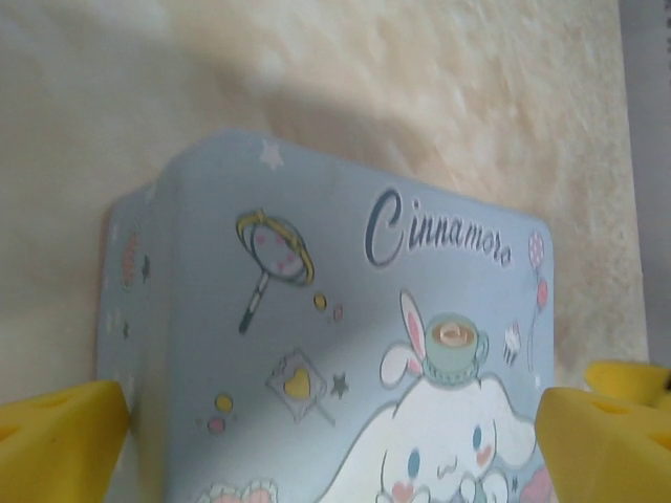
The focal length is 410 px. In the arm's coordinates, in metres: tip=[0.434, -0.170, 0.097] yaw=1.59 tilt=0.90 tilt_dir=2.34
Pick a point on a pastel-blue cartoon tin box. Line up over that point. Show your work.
Pastel-blue cartoon tin box: at (325, 327)
Spot straight below the gripper: (318, 401)
Error right in the image ~ 0.002 m
Error up in the image ~ 0.018 m
Image right, in the arm's axes = (cos(yaw), sin(yaw)) = (cos(1.59), sin(1.59)) = (-0.019, 1.000)
Image up, in the arm's axes = (-sin(yaw), cos(yaw)) = (-1.000, -0.019)
Move = error right * image right + error up * image up = 0.002 * (-0.019, 1.000) + 0.018 * (-1.000, -0.019) = (-0.018, 0.002) m
New position = tip + move = (0.434, -0.170) + (-0.018, 0.002) = (0.416, -0.168) m
Distance to move = sqrt((-0.018)**2 + 0.002**2) = 0.018 m
Lined up to begin with (within 0.02 m)? 0.018 < 0.02, so yes
